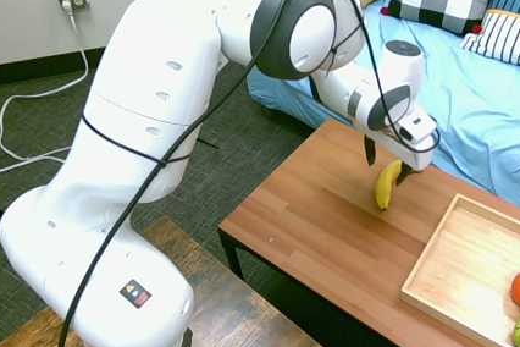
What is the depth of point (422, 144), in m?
0.983
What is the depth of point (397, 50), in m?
0.884
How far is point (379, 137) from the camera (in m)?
1.074
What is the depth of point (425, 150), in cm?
99.2
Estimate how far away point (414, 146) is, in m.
0.981
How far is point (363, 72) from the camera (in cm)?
89.8
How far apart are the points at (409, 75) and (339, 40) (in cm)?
39.8
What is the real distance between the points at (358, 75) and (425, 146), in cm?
21.3
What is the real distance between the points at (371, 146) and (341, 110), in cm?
23.5
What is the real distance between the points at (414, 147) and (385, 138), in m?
0.092
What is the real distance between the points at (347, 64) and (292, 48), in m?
0.221
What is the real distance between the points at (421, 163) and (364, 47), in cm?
38.5
